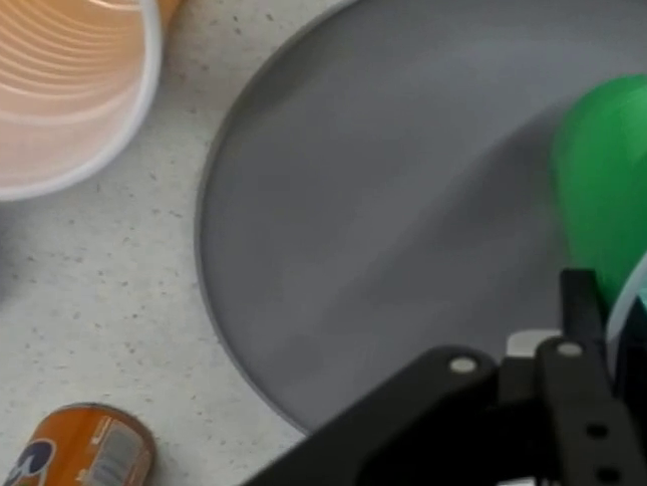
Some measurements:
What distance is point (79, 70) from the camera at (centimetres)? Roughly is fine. 24 centimeters
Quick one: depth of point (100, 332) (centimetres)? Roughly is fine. 37 centimeters
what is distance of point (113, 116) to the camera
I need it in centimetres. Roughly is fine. 20 centimeters
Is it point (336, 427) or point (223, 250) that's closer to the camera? point (336, 427)
